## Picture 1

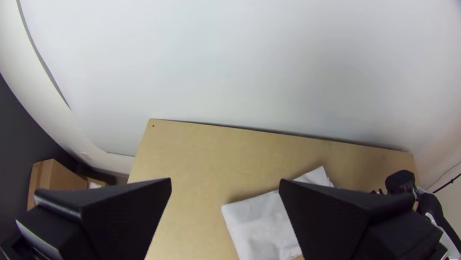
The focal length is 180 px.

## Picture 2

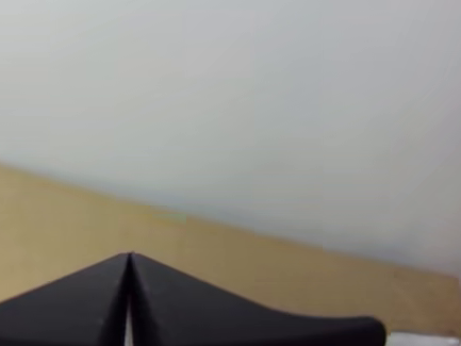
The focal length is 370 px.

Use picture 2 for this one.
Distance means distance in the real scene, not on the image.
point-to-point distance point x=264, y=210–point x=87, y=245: 33.6 centimetres
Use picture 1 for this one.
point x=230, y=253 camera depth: 36.2 centimetres
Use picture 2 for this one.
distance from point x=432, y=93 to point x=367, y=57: 18.4 centimetres
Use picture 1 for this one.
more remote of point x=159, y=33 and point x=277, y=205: point x=277, y=205
